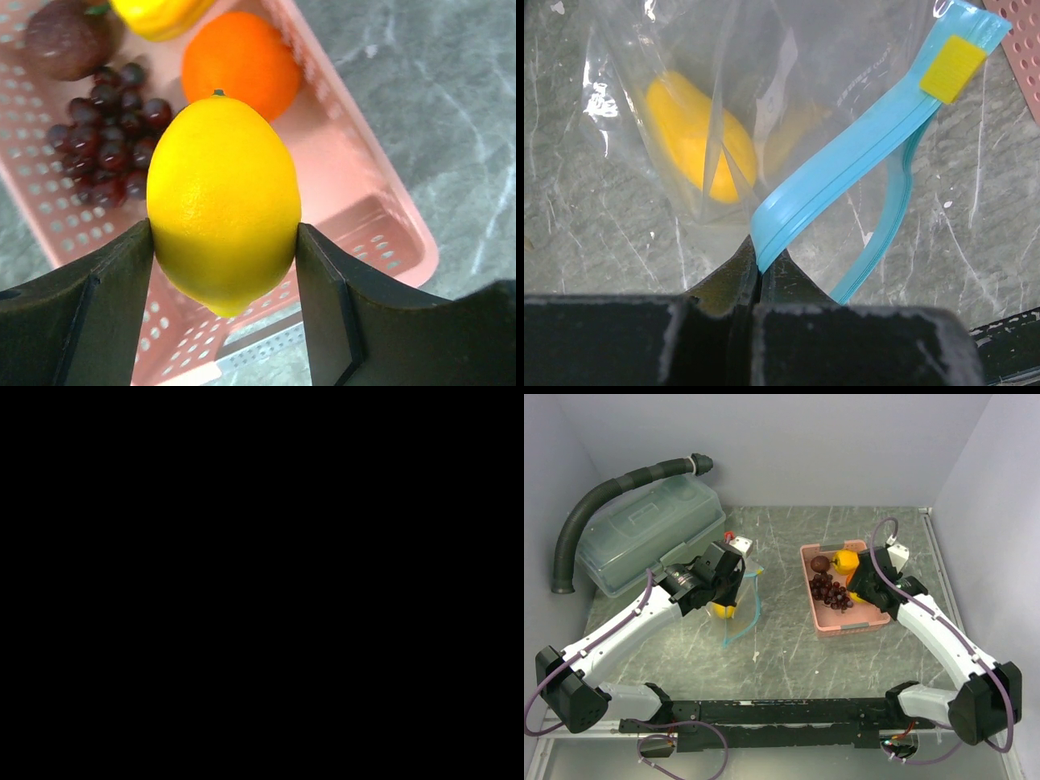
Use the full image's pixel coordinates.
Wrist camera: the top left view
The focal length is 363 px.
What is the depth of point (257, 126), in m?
0.132
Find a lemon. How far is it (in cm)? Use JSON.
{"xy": [223, 186], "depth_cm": 12.0}
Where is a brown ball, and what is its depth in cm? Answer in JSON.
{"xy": [68, 41], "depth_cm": 25.3}
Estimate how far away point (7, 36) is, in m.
0.273
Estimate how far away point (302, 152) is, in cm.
27.5
